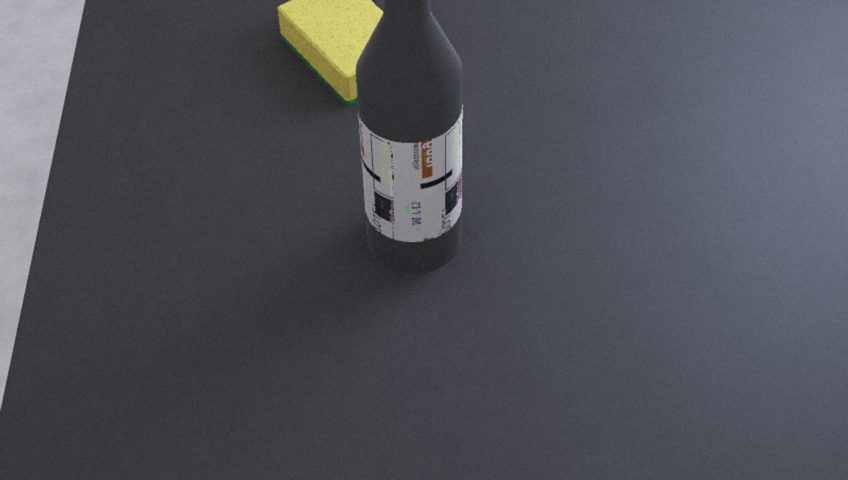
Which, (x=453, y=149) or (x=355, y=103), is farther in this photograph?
(x=355, y=103)

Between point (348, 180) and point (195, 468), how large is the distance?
29.4 centimetres

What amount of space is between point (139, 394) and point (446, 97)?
1.048ft

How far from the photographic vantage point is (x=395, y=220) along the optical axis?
3.511 ft

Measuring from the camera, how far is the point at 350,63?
1.218m

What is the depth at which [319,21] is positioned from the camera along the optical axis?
4.111ft

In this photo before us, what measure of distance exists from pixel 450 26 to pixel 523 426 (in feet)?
1.432

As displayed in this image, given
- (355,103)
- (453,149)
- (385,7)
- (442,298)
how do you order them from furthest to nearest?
(355,103) → (442,298) → (453,149) → (385,7)

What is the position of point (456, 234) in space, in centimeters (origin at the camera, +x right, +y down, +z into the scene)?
(2.6, -0.4, 111.2)

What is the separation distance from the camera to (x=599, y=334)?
107.7 cm

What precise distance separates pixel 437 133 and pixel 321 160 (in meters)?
0.218

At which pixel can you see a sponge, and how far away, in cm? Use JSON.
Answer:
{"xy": [330, 38], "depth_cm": 123.8}

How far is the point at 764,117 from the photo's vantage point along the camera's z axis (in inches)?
48.10

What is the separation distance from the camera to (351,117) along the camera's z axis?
4.034 feet

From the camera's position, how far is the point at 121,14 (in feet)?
4.334

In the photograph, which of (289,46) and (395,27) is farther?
(289,46)

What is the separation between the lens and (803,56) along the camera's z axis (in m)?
1.270

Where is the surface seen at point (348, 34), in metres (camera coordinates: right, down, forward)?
(-0.067, -0.181, 1.241)
